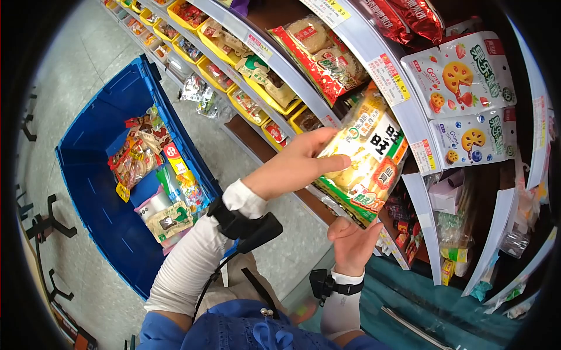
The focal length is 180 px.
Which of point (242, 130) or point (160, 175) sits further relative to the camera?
point (242, 130)

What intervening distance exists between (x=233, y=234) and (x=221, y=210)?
0.118 feet

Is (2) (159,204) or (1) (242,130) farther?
(1) (242,130)

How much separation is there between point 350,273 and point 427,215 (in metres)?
0.245

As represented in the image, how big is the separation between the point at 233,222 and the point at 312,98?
262mm

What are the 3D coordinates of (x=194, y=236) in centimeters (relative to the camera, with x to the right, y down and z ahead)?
(-11.3, 6.7, 18.7)

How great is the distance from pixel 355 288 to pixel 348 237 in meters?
0.104

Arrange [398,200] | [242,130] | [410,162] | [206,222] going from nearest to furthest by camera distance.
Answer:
1. [206,222]
2. [410,162]
3. [398,200]
4. [242,130]

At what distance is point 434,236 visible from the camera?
358mm

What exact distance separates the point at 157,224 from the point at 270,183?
1.771 ft

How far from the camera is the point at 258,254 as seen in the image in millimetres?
1211

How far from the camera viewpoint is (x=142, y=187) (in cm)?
51.5

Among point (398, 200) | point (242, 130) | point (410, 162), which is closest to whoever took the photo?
point (410, 162)

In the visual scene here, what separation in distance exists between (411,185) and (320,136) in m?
0.228

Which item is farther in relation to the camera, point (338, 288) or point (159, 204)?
point (159, 204)

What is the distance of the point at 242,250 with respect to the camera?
0.238 metres

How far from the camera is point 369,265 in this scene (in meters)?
1.082

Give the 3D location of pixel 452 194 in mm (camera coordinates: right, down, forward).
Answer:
(319, 26, 238)

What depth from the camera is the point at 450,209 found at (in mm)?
260

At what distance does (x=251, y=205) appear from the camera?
0.194m

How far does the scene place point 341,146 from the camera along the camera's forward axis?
0.220 m

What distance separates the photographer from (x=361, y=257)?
0.242 m

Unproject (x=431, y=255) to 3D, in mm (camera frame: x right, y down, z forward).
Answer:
(482, 250, 418)
